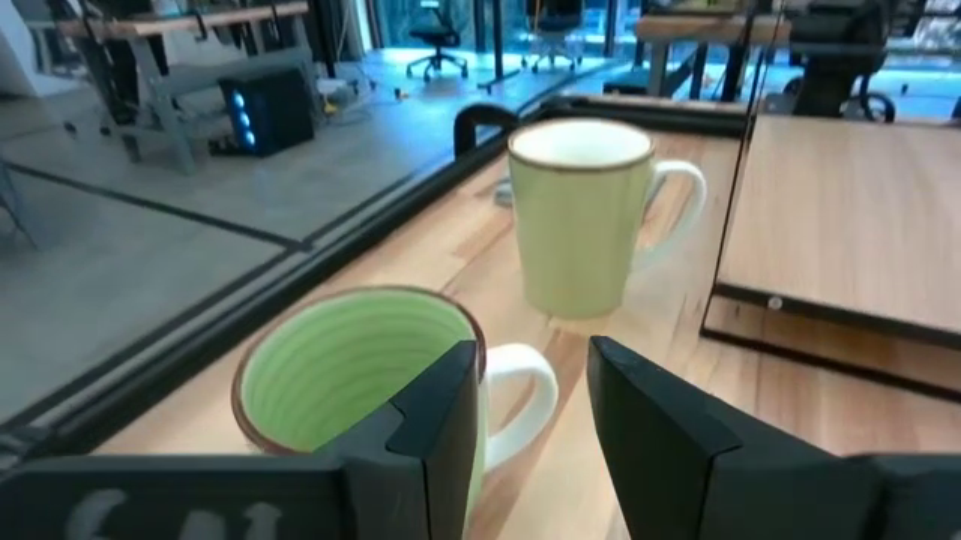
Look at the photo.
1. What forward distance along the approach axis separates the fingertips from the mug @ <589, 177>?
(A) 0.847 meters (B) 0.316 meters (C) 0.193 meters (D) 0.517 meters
C
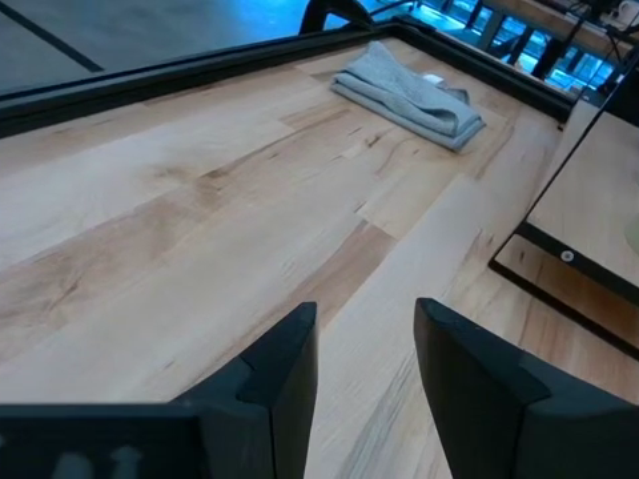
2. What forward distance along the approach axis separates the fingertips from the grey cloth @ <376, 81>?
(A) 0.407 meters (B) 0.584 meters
A
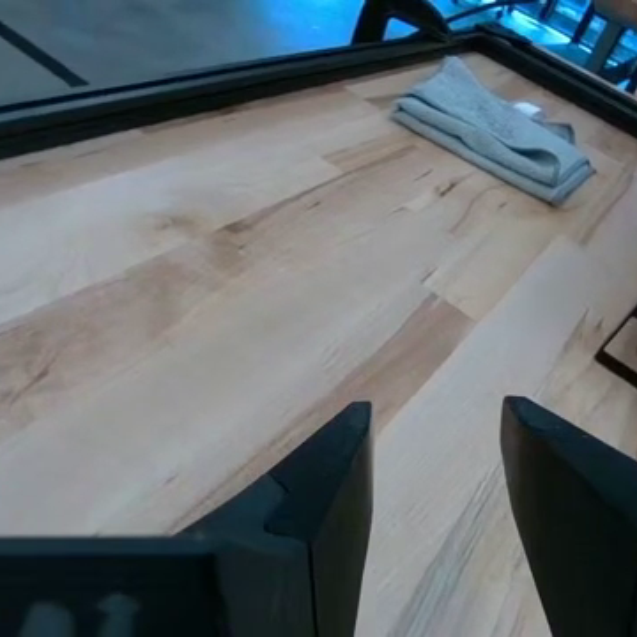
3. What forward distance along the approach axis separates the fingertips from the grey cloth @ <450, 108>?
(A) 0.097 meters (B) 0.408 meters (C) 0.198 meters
B
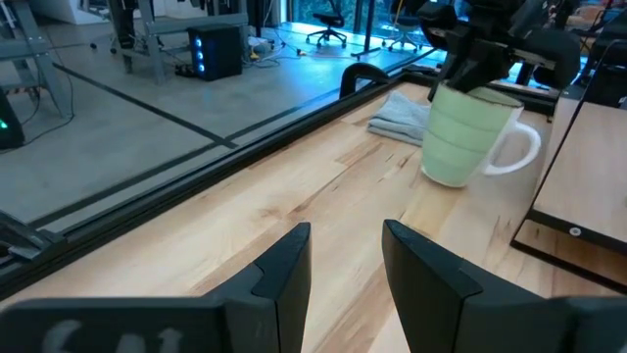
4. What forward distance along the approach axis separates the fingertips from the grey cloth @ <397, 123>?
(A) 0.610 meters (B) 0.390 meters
B
